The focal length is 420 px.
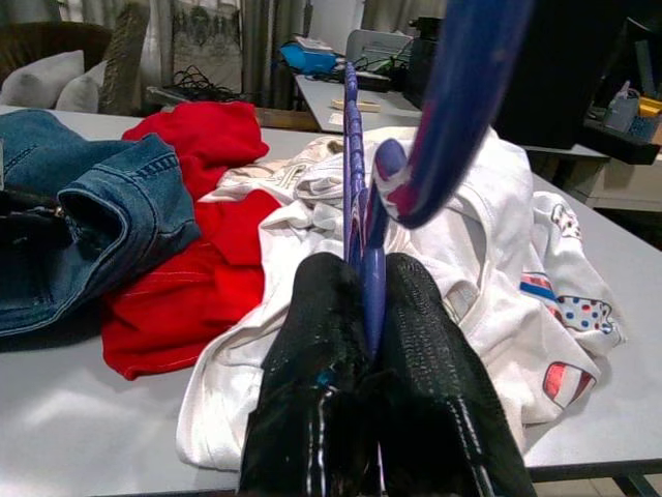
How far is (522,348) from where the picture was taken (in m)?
0.263

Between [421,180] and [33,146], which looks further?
[33,146]

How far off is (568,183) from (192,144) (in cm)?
99.9

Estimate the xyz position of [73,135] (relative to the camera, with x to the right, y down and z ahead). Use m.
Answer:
(-0.229, -0.098, 0.371)

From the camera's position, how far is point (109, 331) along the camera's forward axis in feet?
0.874

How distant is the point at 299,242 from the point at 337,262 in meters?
0.225

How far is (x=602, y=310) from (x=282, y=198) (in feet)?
0.844

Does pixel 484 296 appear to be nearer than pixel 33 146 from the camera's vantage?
Yes

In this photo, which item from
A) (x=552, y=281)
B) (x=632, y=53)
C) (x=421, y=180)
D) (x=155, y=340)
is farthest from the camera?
(x=632, y=53)

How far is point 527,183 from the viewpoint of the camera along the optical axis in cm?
32.0

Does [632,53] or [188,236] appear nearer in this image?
[188,236]

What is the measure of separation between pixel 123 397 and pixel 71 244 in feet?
0.344

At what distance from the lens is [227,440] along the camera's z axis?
0.688 feet

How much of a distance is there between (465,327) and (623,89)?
45.00 inches

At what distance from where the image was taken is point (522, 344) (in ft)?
0.863

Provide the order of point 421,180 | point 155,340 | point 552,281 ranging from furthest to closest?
point 552,281 → point 155,340 → point 421,180

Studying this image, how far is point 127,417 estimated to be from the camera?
0.233 metres

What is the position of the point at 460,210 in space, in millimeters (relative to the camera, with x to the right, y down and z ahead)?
(92, -25, 296)

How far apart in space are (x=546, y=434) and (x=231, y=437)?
19.7 cm

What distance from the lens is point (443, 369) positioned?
2.33 inches

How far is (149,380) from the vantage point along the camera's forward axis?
257 mm

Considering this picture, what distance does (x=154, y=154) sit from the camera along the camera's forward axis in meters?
0.299

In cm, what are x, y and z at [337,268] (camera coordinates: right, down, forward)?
(0.1, 0.4, 7.9)
